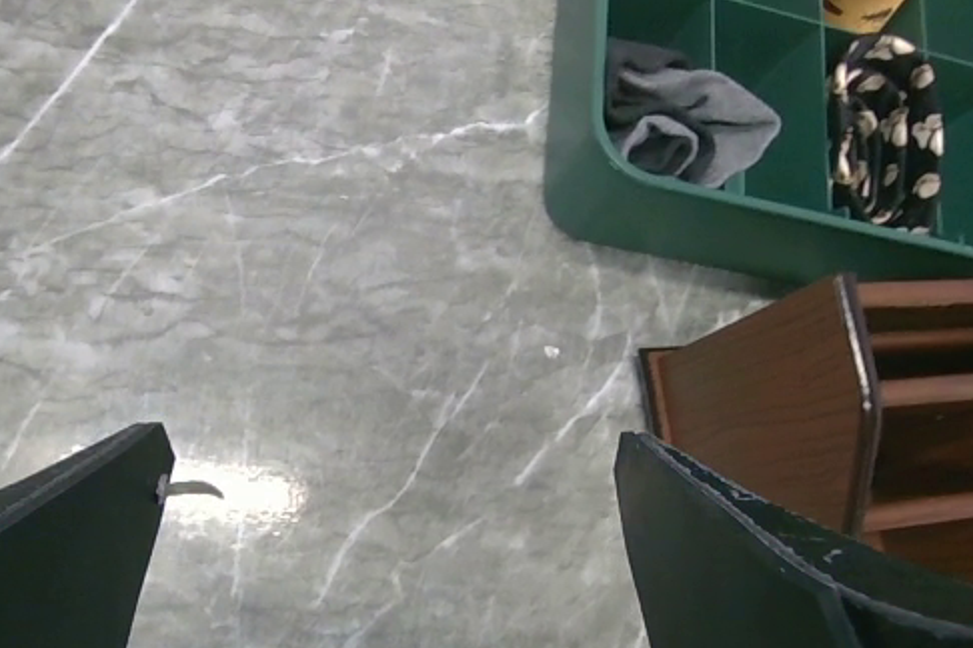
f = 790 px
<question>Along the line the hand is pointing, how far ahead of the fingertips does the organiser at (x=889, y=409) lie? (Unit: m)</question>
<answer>The axial distance from the jaws to the organiser at (x=889, y=409) is 0.074 meters.</answer>
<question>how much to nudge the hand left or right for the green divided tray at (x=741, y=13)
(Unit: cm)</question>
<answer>Seen from the wrist camera, the green divided tray at (x=741, y=13) is offset from the fingertips by 15.8 centimeters right.</answer>
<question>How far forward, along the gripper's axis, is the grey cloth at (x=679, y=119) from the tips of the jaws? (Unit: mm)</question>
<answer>Projected onto the approach axis, the distance from the fingertips to the grey cloth at (x=679, y=119) comes to 212 millimeters.</answer>
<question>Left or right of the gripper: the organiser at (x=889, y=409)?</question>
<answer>Horizontally, the organiser at (x=889, y=409) is offset from the gripper to the right.</answer>
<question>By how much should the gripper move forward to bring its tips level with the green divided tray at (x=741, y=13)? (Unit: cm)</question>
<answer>The along-axis distance from the fingertips to the green divided tray at (x=741, y=13) works out to 29.0 centimeters.</answer>
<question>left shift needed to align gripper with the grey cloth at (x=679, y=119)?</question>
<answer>no</answer>
